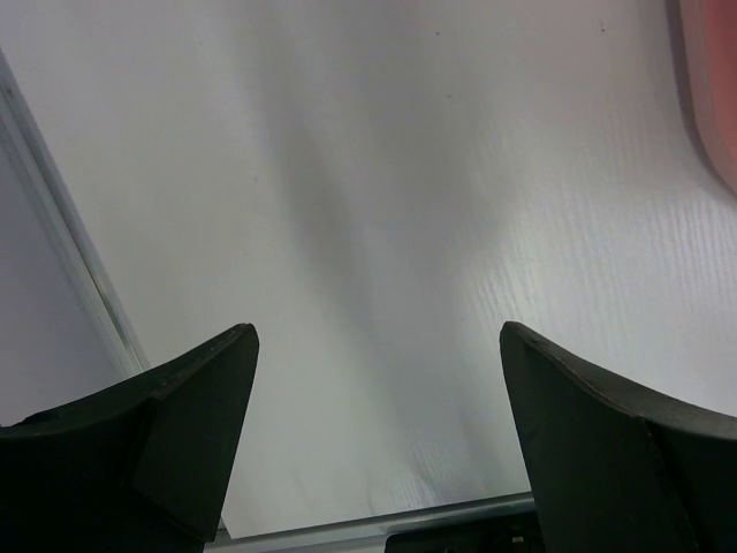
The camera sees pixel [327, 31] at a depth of 0.255m.
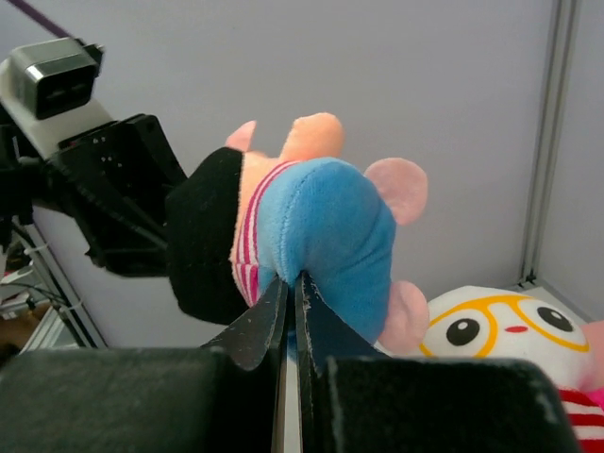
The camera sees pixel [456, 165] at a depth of 0.765m.
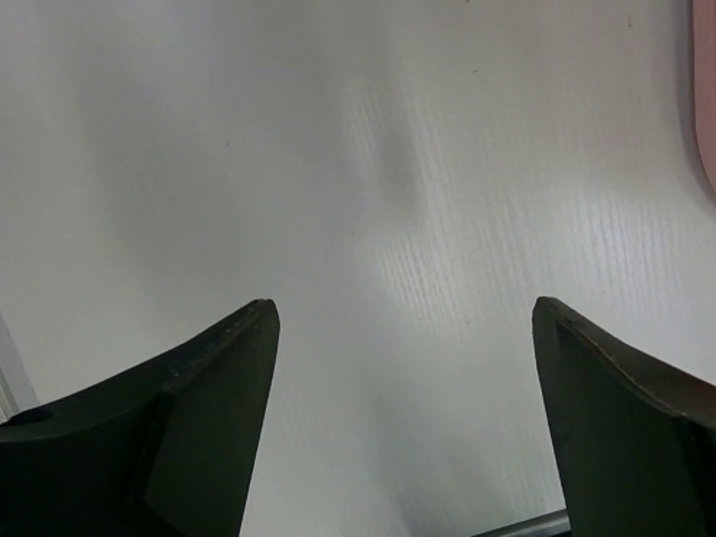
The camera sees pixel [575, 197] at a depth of 0.293m.
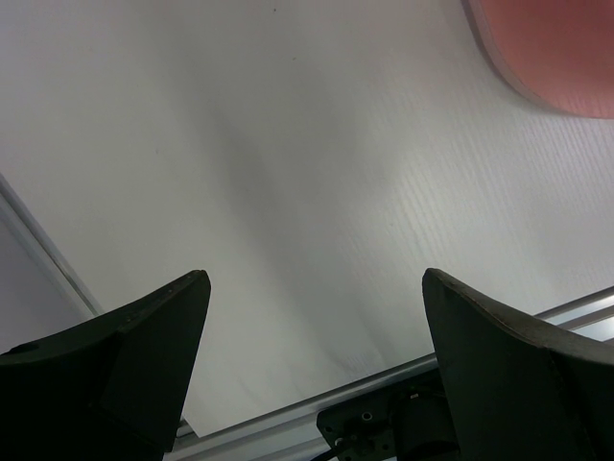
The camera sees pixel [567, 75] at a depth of 0.230m.
